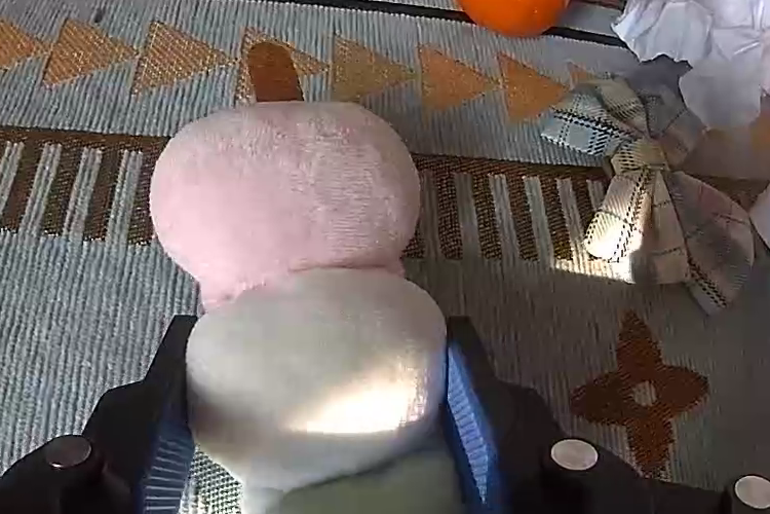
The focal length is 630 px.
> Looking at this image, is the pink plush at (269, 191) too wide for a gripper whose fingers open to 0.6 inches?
yes
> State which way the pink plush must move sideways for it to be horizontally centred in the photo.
right
